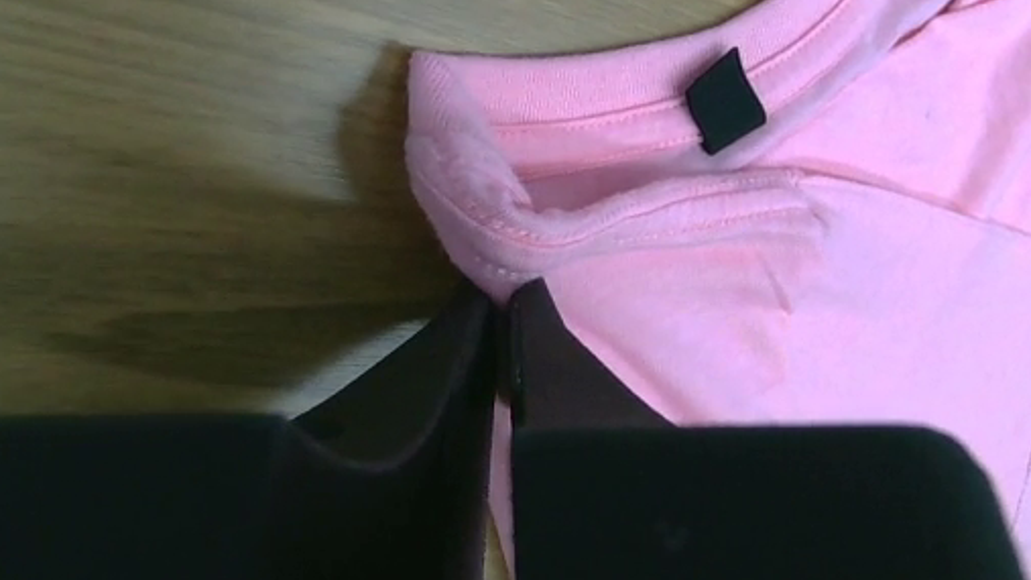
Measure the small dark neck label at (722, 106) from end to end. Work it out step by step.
Physical size ≈ 1.7 cm
Opposite edges: (706, 69), (738, 140)
Size in pixels = sqrt((738 - 706)^2 + (140 - 69)^2) = 78 px
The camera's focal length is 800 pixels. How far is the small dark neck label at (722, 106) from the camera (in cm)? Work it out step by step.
Depth = focal length * physical size / size in pixels = 800 * 1.7 / 78 = 17.4 cm
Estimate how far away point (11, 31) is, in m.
0.103
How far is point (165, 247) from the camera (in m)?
0.119
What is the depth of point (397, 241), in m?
0.140
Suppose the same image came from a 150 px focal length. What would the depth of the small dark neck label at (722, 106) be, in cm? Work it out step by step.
Depth = focal length * physical size / size in pixels = 150 * 1.7 / 78 = 3.3 cm
